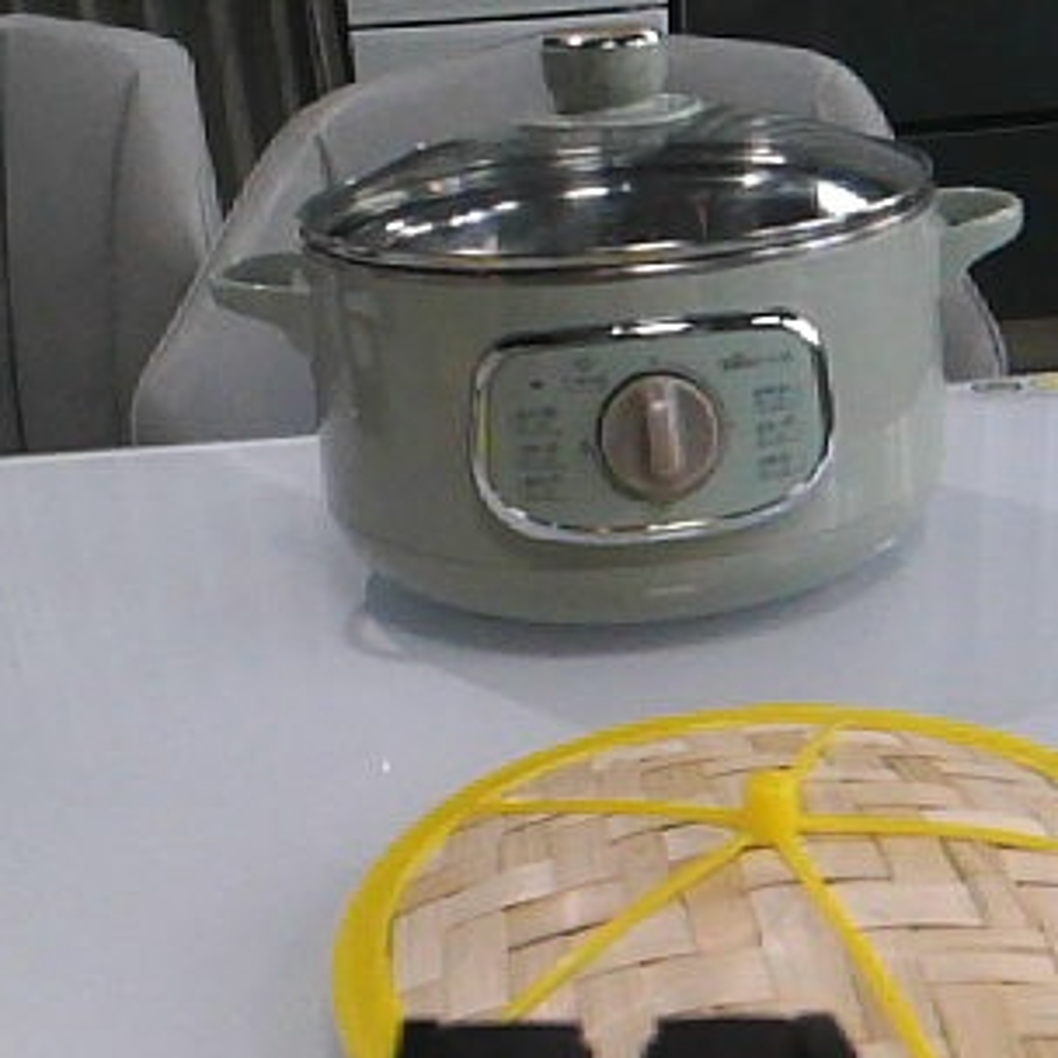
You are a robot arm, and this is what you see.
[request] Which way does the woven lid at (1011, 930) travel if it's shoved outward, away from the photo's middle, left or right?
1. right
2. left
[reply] 1. right
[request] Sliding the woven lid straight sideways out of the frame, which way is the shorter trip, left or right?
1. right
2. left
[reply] 1. right
